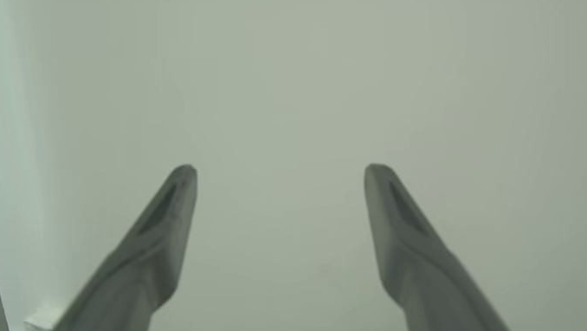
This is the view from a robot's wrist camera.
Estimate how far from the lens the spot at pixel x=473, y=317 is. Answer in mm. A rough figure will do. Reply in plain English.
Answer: About 71 millimetres.
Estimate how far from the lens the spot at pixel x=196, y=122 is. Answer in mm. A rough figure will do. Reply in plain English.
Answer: About 625 millimetres.
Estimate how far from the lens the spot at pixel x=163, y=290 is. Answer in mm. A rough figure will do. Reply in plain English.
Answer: About 85 millimetres.
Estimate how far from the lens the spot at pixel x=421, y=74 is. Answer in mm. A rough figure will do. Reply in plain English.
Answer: About 508 millimetres.
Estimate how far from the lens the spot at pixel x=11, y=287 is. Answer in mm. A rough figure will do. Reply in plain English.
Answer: About 778 millimetres.
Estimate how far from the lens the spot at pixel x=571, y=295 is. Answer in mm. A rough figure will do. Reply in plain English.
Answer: About 490 millimetres.
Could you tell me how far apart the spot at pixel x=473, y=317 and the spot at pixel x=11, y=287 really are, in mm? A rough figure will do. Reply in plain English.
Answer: Roughly 939 millimetres in a straight line.
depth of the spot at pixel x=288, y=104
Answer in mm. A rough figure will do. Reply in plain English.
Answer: Around 571 millimetres.
